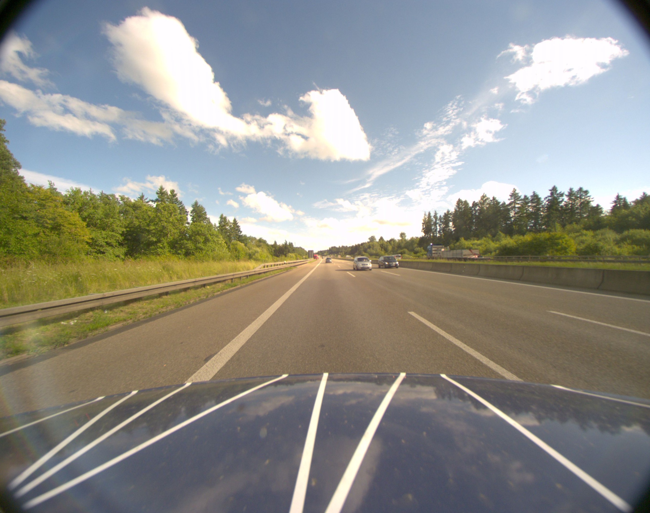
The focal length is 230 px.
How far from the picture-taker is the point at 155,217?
57.7 meters

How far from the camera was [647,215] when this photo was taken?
76.0 m

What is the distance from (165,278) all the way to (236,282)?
3.88 m

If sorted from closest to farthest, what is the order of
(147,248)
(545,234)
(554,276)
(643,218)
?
(554,276)
(545,234)
(147,248)
(643,218)

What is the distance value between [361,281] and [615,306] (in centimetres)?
1039

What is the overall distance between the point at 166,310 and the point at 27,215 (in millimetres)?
36178

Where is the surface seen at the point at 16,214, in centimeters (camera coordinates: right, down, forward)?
(-3579, -521, 2634)

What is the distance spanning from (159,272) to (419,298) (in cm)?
1401

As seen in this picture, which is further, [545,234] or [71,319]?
[545,234]

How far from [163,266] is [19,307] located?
678cm

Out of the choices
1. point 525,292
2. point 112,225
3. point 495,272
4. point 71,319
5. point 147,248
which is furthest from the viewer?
point 147,248

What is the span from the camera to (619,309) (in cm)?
629

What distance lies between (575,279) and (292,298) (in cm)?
1216

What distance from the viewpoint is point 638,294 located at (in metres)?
7.74

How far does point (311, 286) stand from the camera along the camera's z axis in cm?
1302

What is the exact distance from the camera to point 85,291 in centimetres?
891

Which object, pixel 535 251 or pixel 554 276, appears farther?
pixel 535 251

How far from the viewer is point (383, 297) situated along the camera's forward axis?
909 cm

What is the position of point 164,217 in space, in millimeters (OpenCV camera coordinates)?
(-41197, -10681, 58118)

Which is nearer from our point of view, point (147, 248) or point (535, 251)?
point (535, 251)

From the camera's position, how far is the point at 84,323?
5.47 meters

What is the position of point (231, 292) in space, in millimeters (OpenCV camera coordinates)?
(-4970, 1757, 11982)

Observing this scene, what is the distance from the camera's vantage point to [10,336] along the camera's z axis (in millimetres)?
4613
